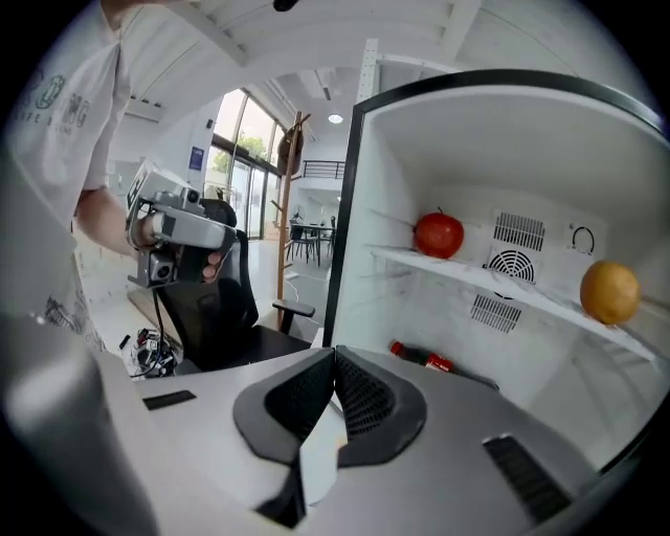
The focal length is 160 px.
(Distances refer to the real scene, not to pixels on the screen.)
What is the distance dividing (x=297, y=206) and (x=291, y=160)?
5303 millimetres

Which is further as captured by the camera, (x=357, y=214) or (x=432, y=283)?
(x=432, y=283)

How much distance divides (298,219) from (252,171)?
2.236m

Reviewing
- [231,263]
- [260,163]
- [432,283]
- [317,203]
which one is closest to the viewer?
[432,283]

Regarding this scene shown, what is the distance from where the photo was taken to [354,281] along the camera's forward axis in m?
0.191

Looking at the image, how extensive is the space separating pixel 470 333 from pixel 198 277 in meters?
0.445

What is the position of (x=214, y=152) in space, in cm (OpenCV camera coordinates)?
(-257.9, -246.5, 241.3)

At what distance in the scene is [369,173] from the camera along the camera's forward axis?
15.6 centimetres

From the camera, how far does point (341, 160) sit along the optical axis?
16.499ft

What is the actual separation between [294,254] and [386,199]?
11.790ft

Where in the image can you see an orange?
[609, 293]

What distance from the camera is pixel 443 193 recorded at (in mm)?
240

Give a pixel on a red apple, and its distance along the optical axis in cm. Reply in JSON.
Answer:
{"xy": [440, 233], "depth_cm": 21.8}

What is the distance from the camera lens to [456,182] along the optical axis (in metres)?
0.215

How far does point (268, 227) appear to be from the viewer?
16.256ft

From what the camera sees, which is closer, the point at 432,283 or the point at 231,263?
the point at 432,283

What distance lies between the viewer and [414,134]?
139 mm

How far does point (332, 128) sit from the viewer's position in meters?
4.430

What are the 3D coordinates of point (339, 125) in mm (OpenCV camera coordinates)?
(142, -4829, 4261)
